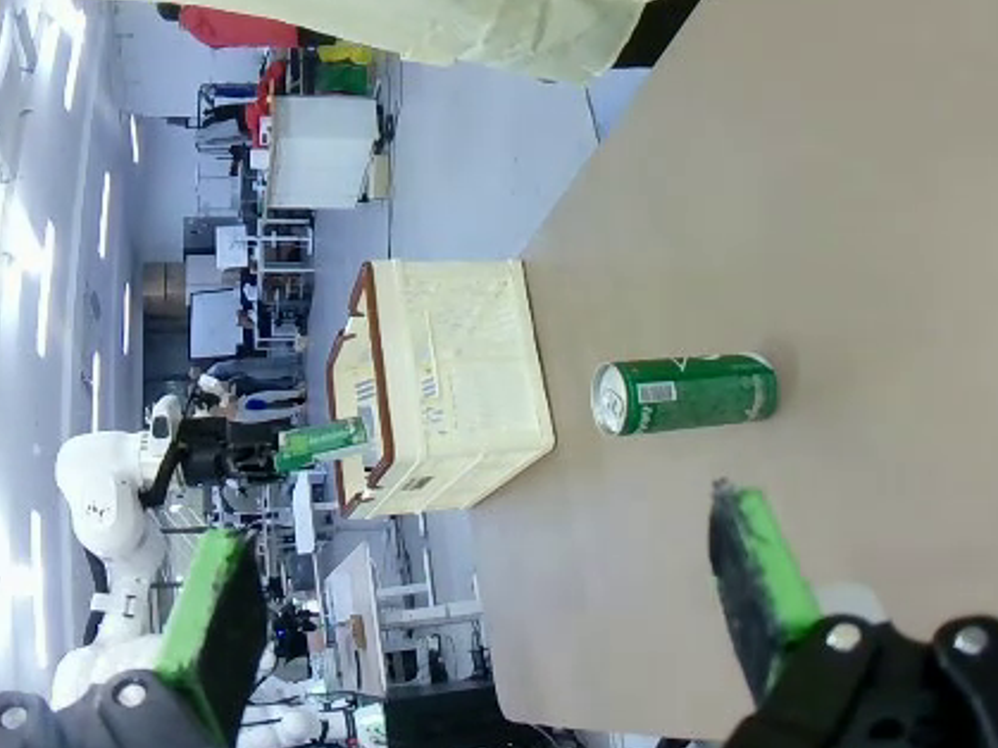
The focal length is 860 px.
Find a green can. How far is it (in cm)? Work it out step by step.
Pixel: (646, 396)
Endpoints: (683, 357), (687, 426)
Apparent size = √((687 - 683)² + (426 - 357)²) = 69 px
Physical size ≈ 4.8 cm
Depth = focal length · physical size / apparent size = 860 · 4.8 / 69 = 59.8 cm
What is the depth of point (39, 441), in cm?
433.6
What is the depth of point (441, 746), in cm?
294.7
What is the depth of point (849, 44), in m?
0.527
